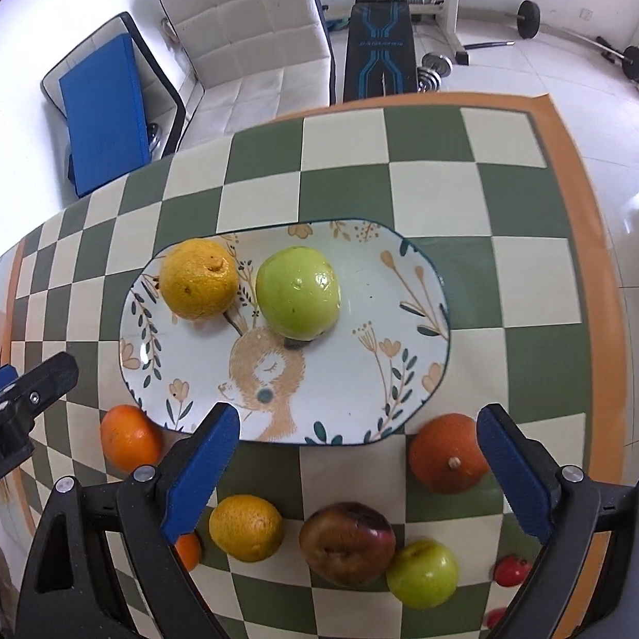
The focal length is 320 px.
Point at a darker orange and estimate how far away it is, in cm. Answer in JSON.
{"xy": [447, 454], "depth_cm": 16.4}
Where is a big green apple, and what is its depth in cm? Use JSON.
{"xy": [298, 292], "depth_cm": 18.4}
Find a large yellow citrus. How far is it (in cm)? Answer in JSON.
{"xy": [200, 279], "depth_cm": 18.7}
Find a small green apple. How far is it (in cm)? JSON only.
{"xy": [424, 572], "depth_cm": 15.7}
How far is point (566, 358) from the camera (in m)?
0.209
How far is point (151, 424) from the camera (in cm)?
21.8
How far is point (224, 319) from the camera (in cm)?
23.6
